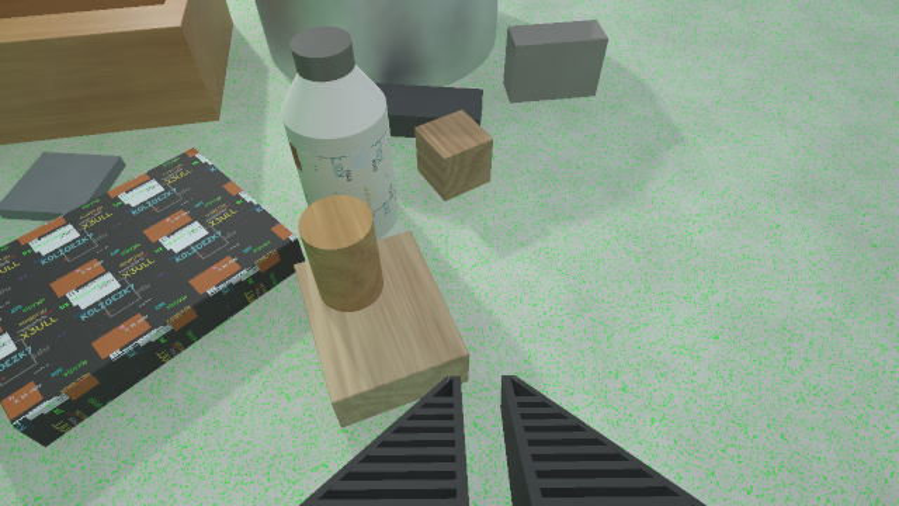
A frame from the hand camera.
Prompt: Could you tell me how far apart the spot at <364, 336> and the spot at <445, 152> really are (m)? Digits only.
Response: 0.135

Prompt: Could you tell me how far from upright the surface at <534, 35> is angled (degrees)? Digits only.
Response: 89

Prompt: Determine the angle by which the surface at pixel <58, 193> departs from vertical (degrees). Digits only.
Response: 90

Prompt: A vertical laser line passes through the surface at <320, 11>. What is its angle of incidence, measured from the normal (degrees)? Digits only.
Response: 90

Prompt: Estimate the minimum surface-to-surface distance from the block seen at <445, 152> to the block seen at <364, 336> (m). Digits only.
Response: 0.055

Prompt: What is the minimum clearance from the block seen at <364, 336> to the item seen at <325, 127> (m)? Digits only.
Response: 0.025

